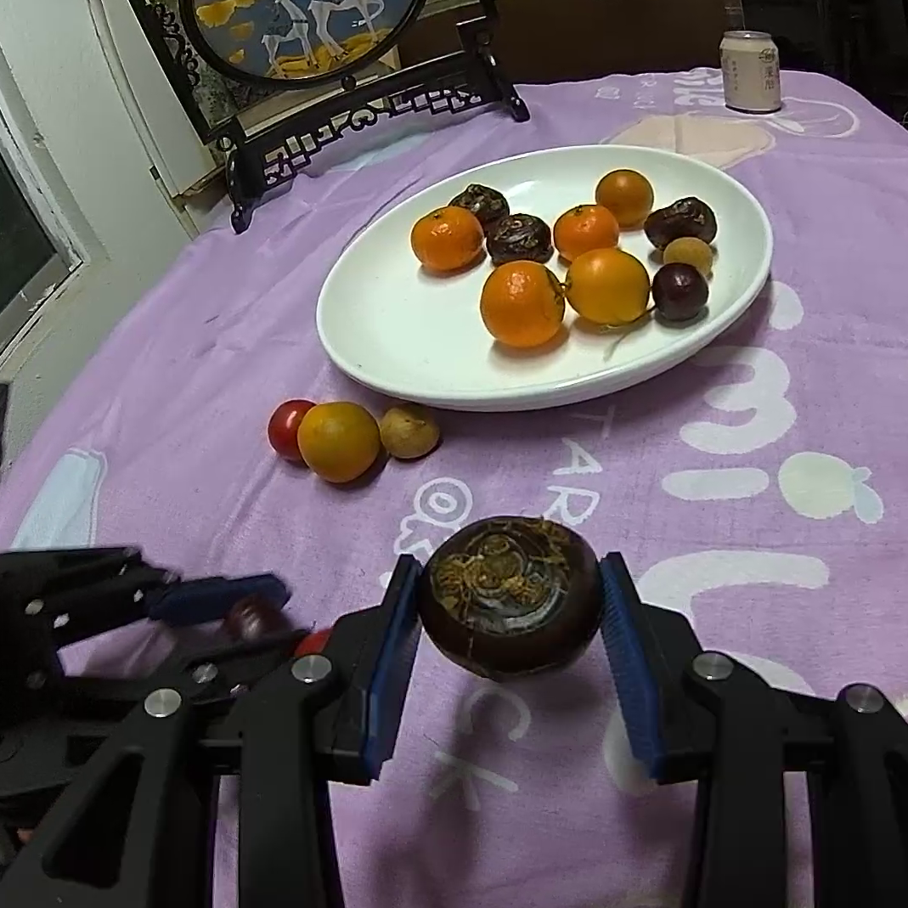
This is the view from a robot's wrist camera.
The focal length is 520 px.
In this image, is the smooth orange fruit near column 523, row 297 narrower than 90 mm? yep
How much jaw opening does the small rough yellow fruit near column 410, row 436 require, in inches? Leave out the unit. 1.0
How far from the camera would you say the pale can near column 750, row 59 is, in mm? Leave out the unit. 391
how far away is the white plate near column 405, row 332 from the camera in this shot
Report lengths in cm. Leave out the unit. 28.6
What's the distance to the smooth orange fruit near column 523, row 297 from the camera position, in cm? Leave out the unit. 22.5
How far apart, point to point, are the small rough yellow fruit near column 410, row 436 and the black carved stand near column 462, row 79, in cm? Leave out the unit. 56.7
